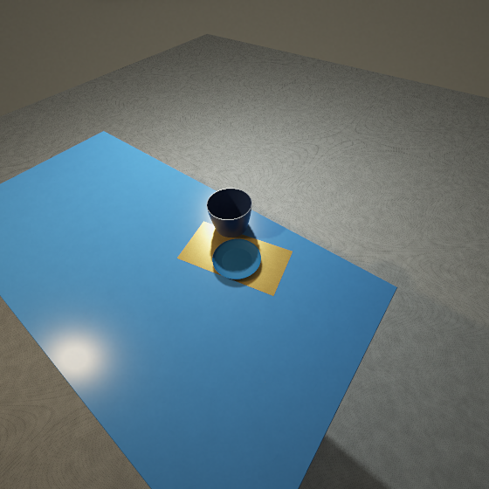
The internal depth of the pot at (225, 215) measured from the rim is 134 millimeters.
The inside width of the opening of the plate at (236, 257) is 196 millimeters.
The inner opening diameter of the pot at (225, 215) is 184 millimeters.
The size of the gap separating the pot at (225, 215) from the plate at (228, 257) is 20 millimeters.
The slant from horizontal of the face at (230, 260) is 0 deg.
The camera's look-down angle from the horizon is 53 deg.
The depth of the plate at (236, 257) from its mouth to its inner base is 18 millimeters.
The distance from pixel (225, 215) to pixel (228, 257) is 239 millimeters.
